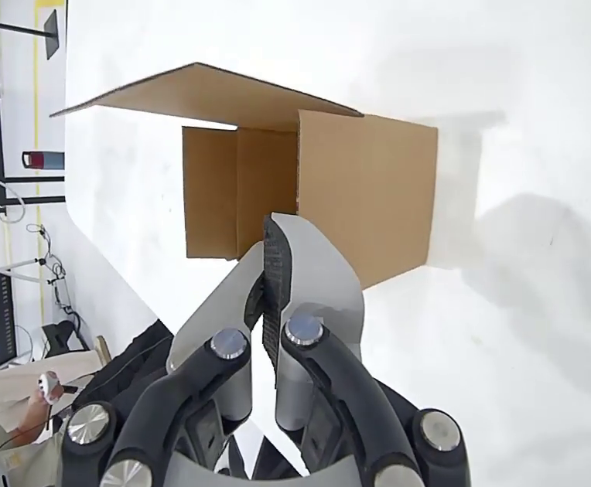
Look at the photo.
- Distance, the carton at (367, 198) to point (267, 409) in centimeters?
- Approx. 25.6 centimeters.
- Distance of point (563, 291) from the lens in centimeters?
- Approx. 17.7 centimeters.
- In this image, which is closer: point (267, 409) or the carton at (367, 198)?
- The carton at (367, 198).
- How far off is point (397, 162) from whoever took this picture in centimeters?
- Approx. 18.5 centimeters.
